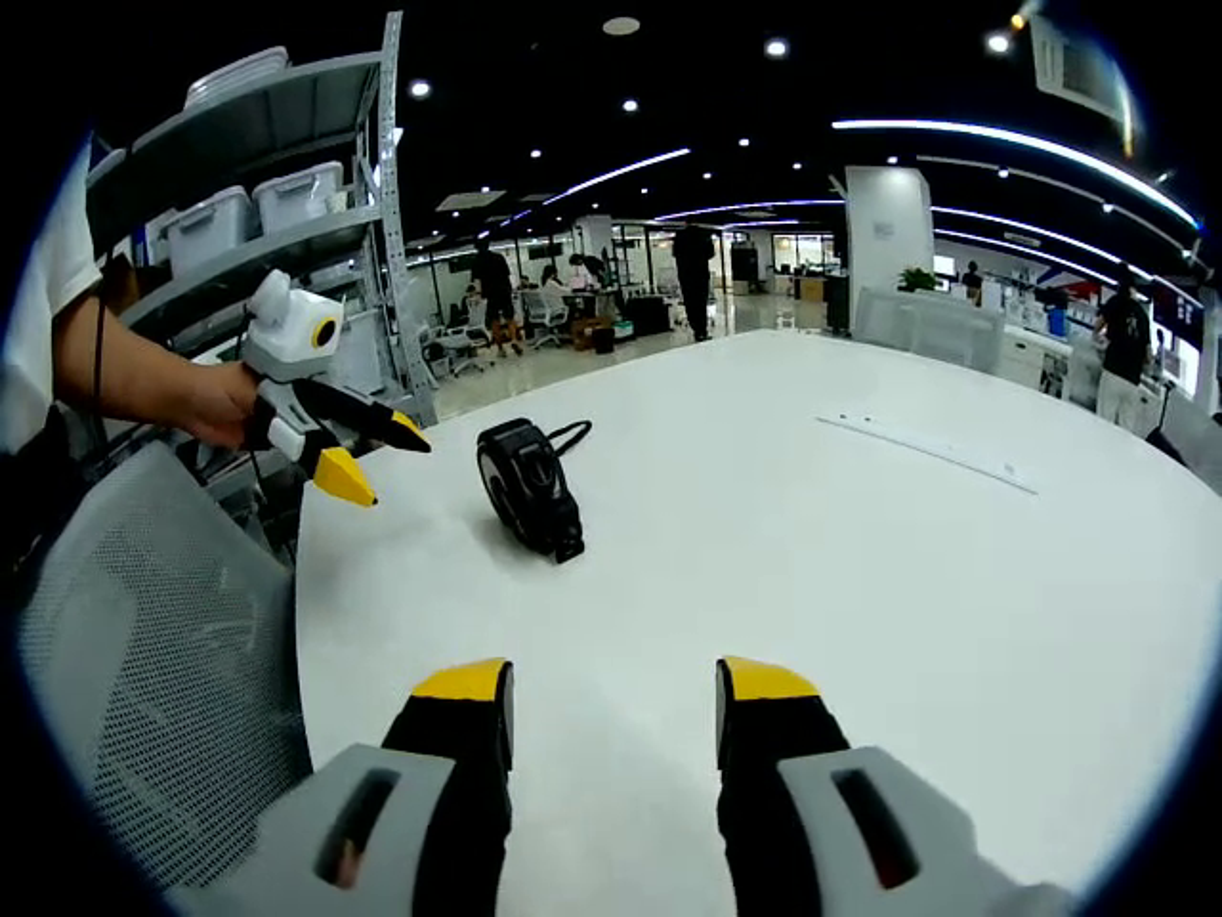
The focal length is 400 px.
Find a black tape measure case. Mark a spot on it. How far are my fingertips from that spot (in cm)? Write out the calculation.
Where the fingertips would meet: at (630, 655), depth ≈ 12.5 cm
Black tape measure case: at (520, 459), depth ≈ 26.5 cm
Forward = object depth − fingertip depth = 26.5 − 12.5 = 14.0 cm
Right of the fingertips ≈ -6.9 cm
Down from the fingertips ≈ -7.0 cm
Distance = √(forward² + right² + down²) = √(14.0² + (-6.9)² + (-7.0)²) = 17.1 cm
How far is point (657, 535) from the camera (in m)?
0.292
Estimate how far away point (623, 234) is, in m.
5.157
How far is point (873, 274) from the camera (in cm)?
386.0
